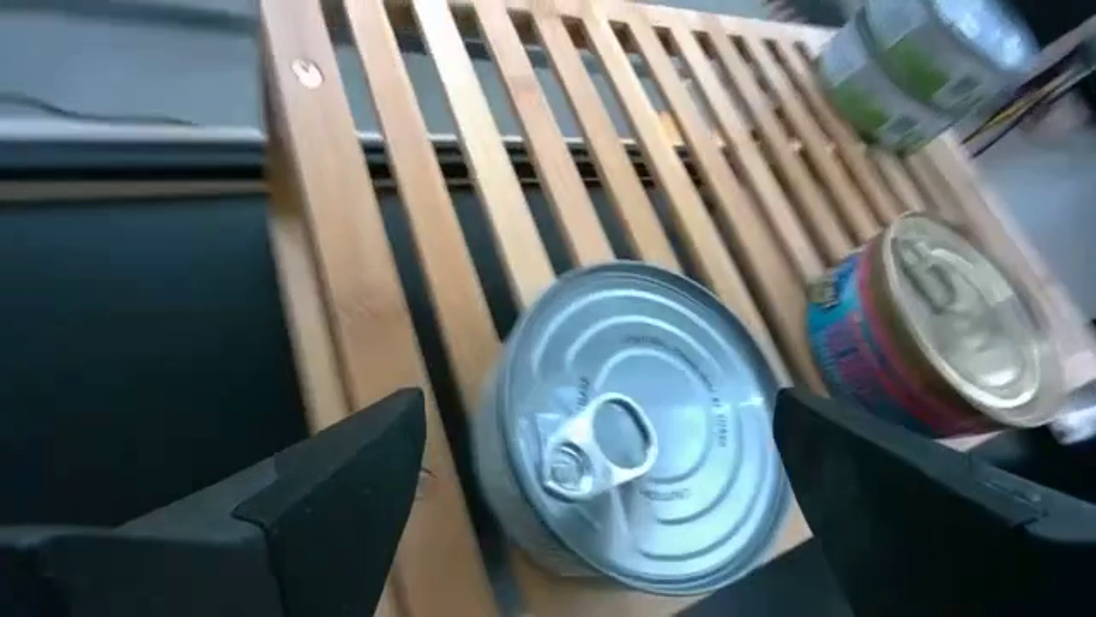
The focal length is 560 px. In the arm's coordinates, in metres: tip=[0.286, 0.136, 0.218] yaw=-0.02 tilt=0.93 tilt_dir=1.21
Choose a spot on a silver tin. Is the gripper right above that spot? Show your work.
Silver tin: pixel (637, 434)
Spot straight below the gripper: (554, 442)
Error right in the image ≈ 0.022 m
Error up in the image ≈ 0.003 m
Image right, in the arm's axes = (cos(yaw), sin(yaw)) = (cos(-0.02), sin(-0.02)) = (1.000, -0.020)
Image up, in the arm's axes = (-sin(yaw), cos(yaw)) = (0.020, 1.000)
Move = error right × image right + error up × image up = 0.022 × (1.000, -0.020) + 0.003 × (0.020, 1.000) = (0.022, 0.003) m
Goal = tip + move = (0.286, 0.136) + (0.022, 0.003) = (0.308, 0.139) m
Distance to move = √(0.022² + 0.003²) = 0.022 m
Lined up (within 0.02 m)? 0.022 ≥ 0.02, so no
